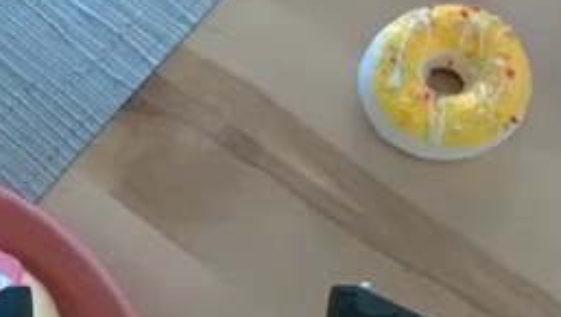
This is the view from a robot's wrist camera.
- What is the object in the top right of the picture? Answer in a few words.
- A donut with icing drizzle
- Checking: how far is the surface at (514,158) from my camera right now? In millimetres, please. A rough figure will do. Write numbers in words.
- Two hundred forty millimetres
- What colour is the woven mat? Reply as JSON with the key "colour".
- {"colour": "blue-grey"}
- Estimate the real-world distance between the yellow donut seen at (446,79) and the surface at (428,294). In millimetres, please. A rough figure will do. Write numbers in words.
- Sixty-six millimetres
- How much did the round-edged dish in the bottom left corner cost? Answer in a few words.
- Can't tell from the photo
